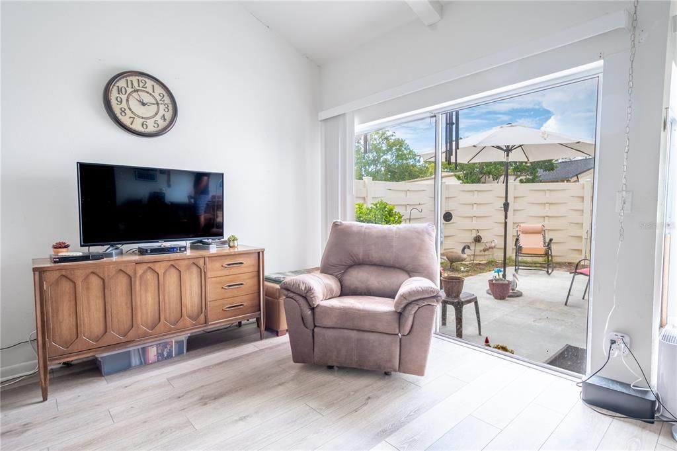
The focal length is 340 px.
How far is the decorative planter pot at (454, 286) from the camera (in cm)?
293.0
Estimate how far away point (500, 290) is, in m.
2.777
